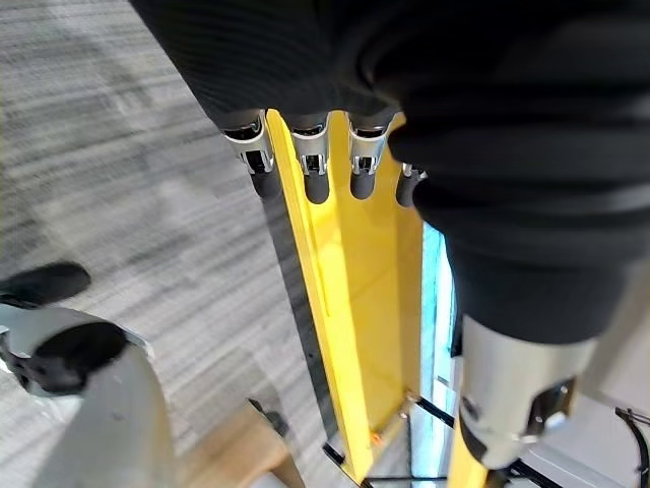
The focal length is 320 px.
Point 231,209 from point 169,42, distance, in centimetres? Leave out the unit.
72.8

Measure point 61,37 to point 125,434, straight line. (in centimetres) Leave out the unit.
59.9

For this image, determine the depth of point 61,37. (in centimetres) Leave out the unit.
49.0

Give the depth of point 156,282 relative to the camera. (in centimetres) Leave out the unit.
68.1

